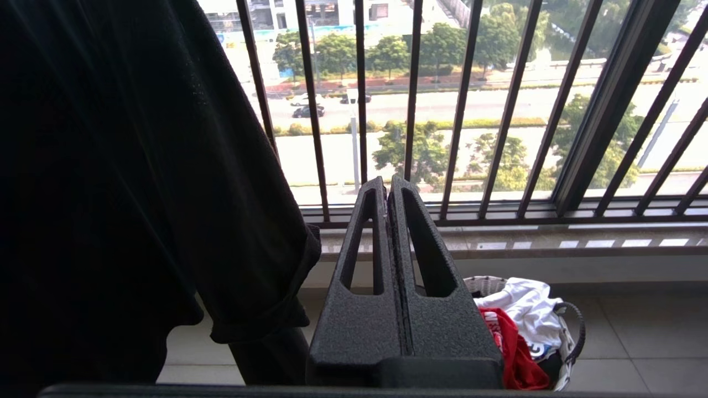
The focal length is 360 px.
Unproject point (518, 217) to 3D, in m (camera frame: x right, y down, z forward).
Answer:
(0.529, 0.046, 1.145)

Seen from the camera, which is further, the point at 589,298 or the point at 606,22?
the point at 589,298

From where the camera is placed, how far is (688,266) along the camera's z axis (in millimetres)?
1156

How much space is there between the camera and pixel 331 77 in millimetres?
884

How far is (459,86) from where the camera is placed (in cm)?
88.8

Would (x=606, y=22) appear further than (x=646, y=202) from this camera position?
No

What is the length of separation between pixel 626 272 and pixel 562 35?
844mm

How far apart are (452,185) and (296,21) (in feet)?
2.13

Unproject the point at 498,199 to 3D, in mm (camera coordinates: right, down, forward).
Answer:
(476, -13, 1176)

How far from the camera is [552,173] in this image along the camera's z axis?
111.5cm

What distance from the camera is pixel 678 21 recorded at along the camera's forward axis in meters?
0.80

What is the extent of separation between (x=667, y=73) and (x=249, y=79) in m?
1.03

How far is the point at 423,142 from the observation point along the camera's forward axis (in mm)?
1012

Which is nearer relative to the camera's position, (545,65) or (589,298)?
(545,65)

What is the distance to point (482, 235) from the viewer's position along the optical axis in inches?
45.86

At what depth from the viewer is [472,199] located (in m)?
1.17

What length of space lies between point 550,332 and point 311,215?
28.97 inches
